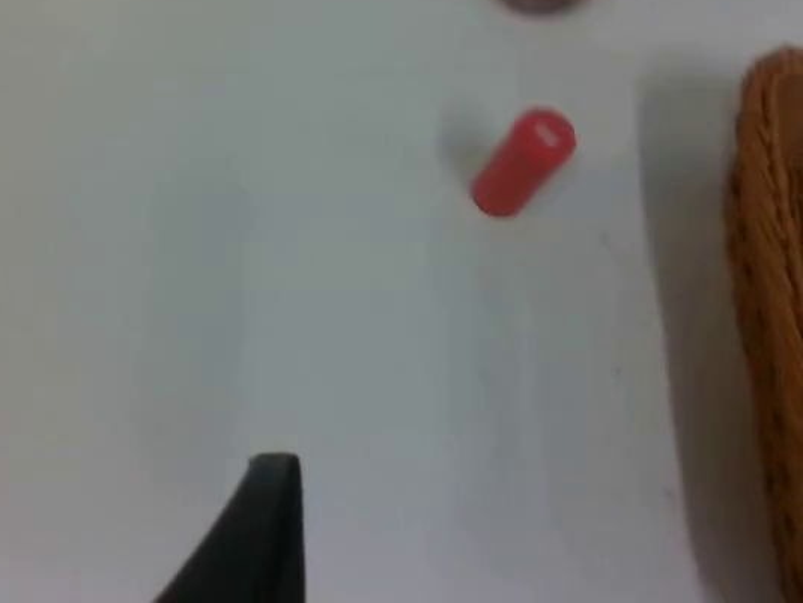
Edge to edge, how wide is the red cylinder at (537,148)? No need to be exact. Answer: Something like 3 centimetres.
